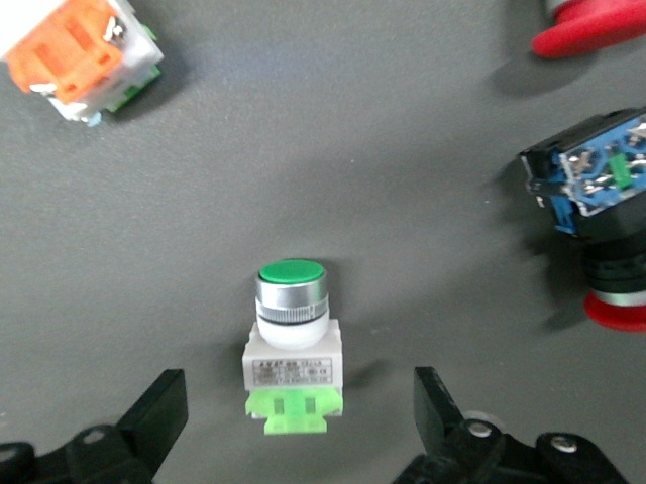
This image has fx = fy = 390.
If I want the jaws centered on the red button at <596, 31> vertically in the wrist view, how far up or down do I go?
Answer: Nudge it 13 centimeters up.
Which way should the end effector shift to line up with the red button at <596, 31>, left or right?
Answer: Looks like right.
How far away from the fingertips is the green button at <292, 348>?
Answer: Distance is 3 centimeters.
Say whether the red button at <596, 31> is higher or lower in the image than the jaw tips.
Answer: The red button at <596, 31> is higher in the image.
